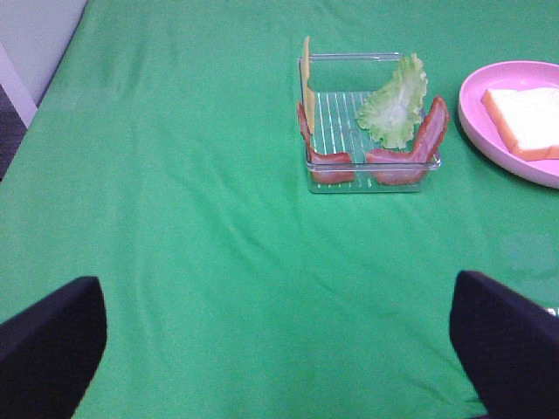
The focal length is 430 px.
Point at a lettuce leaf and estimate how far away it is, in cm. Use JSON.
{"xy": [390, 113], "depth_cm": 52.2}
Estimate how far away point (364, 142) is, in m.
0.511
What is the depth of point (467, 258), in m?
0.412
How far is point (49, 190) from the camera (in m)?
0.462
